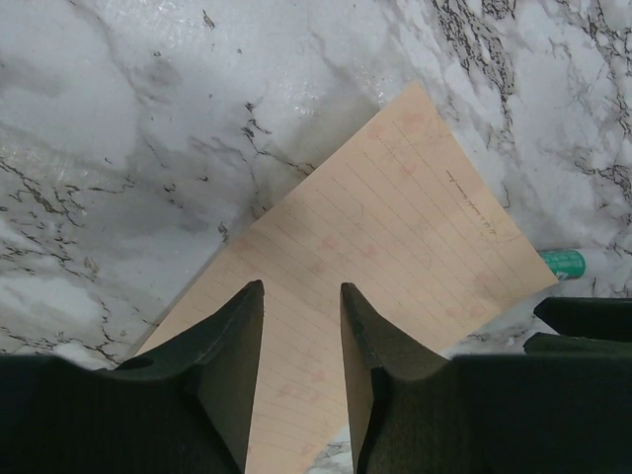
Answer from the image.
Find the distance between the spot at pixel column 83, row 61 and the spot at pixel column 35, row 105. Use inches.
Best guess: 0.9 in.
Compared with the spot at pixel column 403, row 70, is the spot at pixel column 35, row 105 farther from the camera?
Nope
Which is at less depth: the spot at pixel column 183, row 294 or the spot at pixel column 516, row 356?
The spot at pixel column 516, row 356 is closest.
